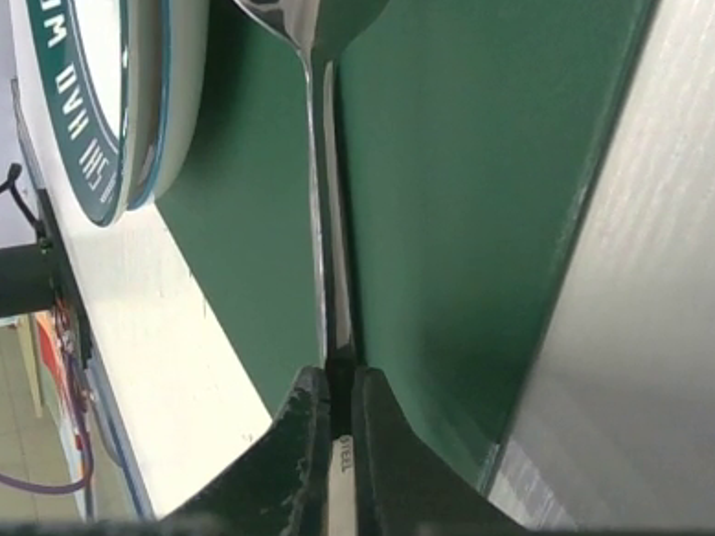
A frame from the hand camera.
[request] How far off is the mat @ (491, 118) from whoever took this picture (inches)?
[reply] 4.9 inches, roughly.
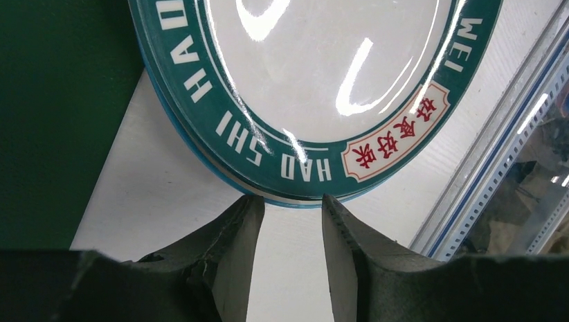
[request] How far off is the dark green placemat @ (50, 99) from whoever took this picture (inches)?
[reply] 4.4 inches, roughly.
